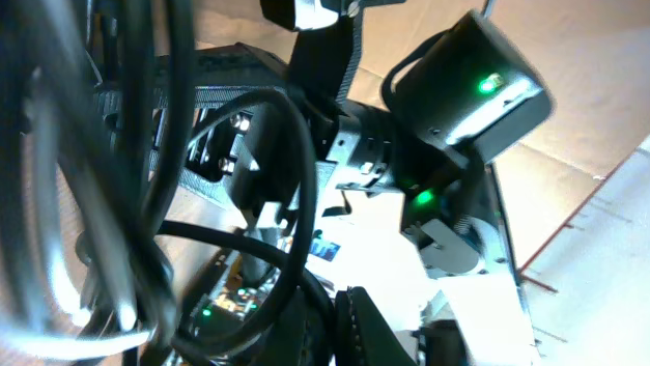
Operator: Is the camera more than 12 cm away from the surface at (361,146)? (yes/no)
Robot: Yes
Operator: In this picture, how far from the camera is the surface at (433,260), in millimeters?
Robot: 215 mm
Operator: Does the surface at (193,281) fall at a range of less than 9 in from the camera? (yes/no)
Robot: No
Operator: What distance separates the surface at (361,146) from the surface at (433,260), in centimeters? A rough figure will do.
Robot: 9 cm
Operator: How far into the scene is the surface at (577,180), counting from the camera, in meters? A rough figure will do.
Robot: 0.92 m
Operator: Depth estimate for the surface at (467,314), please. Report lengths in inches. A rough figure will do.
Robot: 10 in
